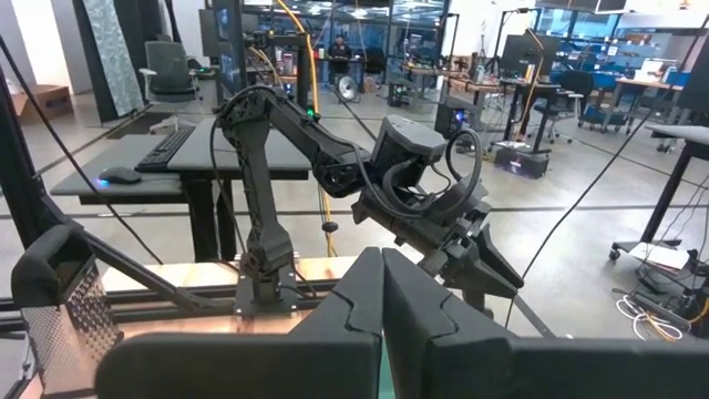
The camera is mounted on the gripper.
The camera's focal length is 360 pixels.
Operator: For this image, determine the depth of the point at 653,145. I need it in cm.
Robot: 560.6
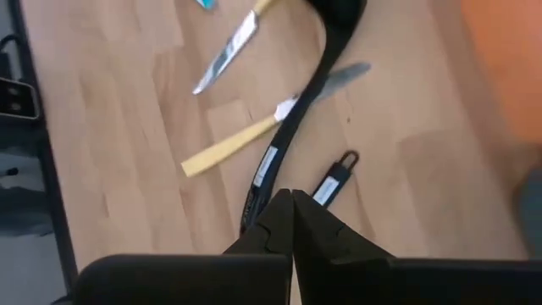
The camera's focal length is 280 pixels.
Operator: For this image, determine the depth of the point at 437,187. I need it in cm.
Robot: 25.9
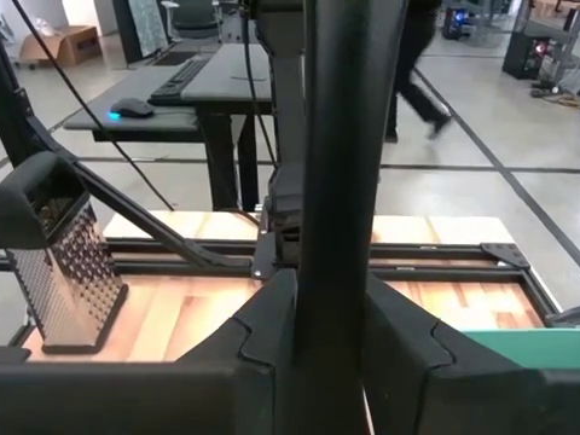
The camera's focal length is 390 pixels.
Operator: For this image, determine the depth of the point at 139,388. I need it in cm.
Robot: 3.4
